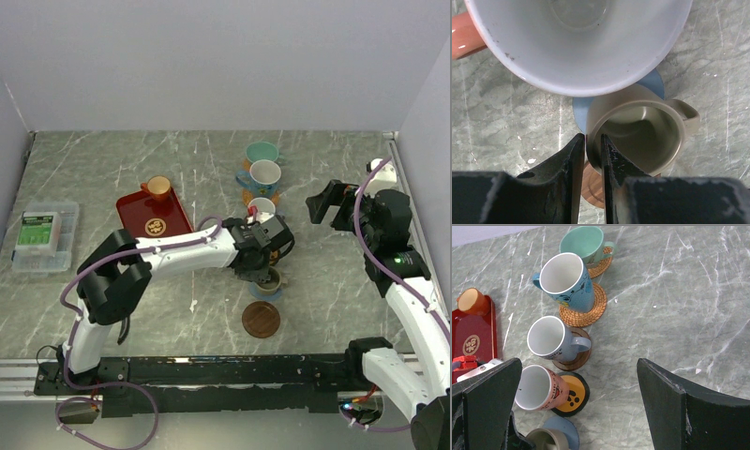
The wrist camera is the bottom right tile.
delta depth the round gold emblem near <470, 344> vs the grey-white cup near <548, 338>? Give it in cm. Round it.
14

How far off is the orange-brown cup near <471, 300> from whoever took this picture? Give it in cm. Round it.
46

Estimate the camera's range to the red tray near <469, 326>. Give it in cm. Round it.
51

What's the distance from my viewpoint to the spot at pixel <487, 374>? Give it in cm. Round it.
10

what depth is the dark brown coaster near <577, 360> at
Give it in cm. Round it.
38

